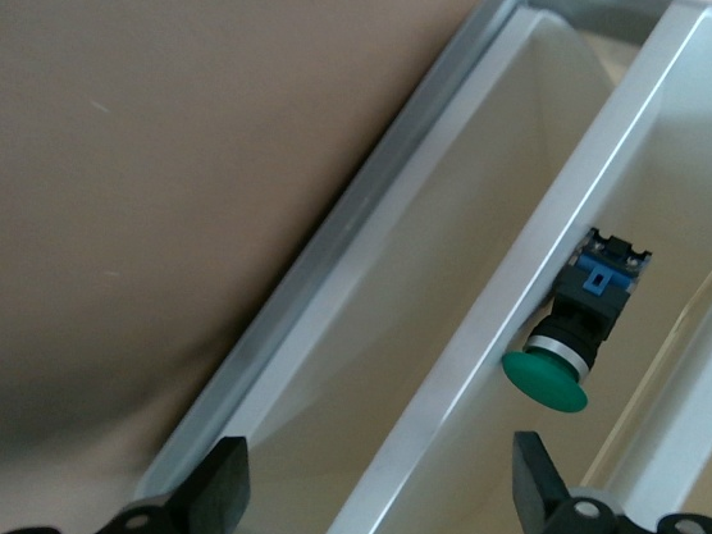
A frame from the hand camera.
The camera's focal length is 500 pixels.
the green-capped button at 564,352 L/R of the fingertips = right
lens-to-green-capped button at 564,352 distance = 7 inches
